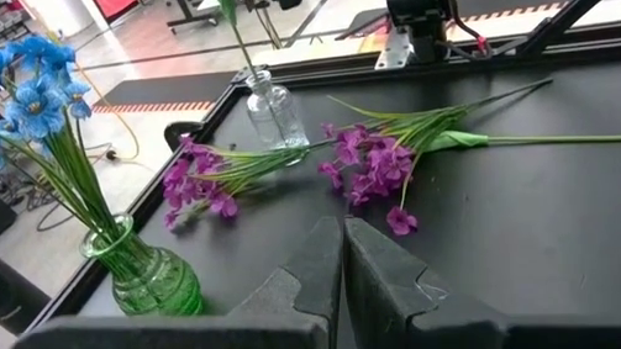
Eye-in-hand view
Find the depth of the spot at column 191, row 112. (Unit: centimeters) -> roughly 271.8 cm
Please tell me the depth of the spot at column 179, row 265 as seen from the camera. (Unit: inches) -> roughly 15.5 in
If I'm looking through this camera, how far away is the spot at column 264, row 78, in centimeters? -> roughly 50.3 cm
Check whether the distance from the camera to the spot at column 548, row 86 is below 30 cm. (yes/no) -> no
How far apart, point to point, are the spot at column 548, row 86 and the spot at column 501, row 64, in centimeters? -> roughly 8.5 cm
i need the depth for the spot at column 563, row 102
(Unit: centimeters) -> roughly 48.8 cm
